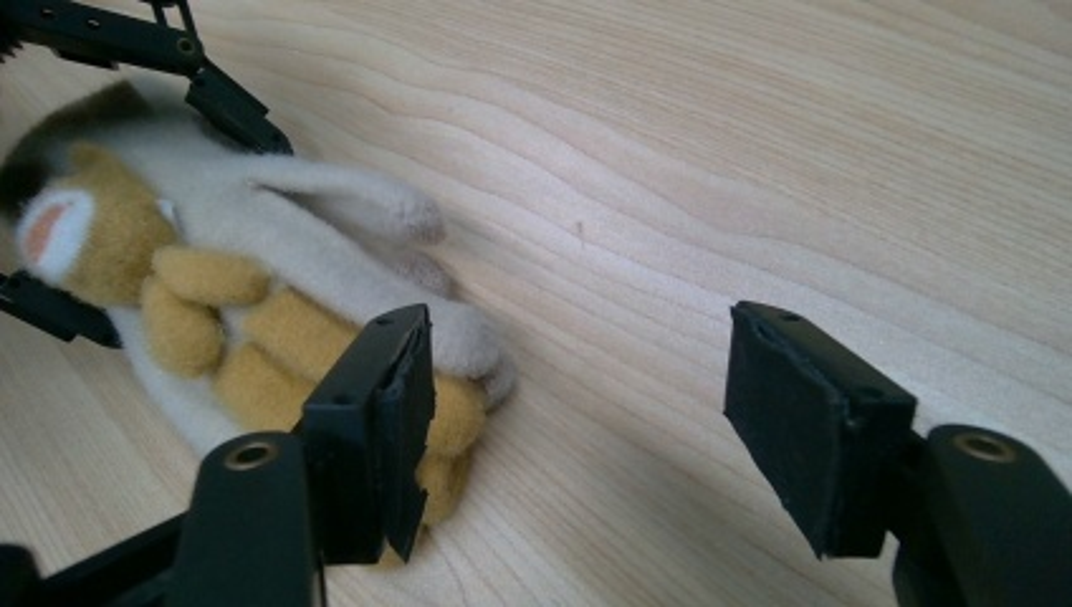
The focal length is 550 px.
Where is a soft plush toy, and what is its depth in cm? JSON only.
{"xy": [173, 226], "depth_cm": 15.1}
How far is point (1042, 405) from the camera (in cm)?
12.4
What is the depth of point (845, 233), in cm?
15.1
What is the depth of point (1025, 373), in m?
0.128
